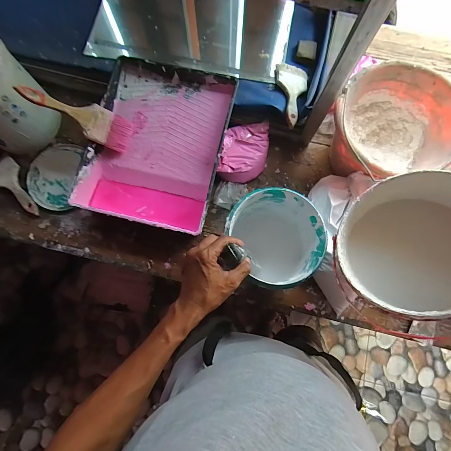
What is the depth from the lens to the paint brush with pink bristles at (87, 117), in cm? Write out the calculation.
Edge pixels: (15, 86), (128, 142)
True span parallel to the image plane ≈ 25.6 cm
Span in the image = sqrt((128 - 15)^2 + (142 - 86)^2) = 126 px
Focal length ≈ 270 px
Depth = focal length * true span / span in the image = 270 * 25.6 / 126 = 54.9 cm
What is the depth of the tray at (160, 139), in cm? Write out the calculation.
Edge pixels: (169, 65), (132, 221)
True span parallel to the image plane ≈ 36.1 cm
Span in the image = sqrt((169 - 132)^2 + (221 - 65)^2) = 160 px
Depth = focal length * true span / span in the image = 270 * 36.1 / 160 = 60.9 cm
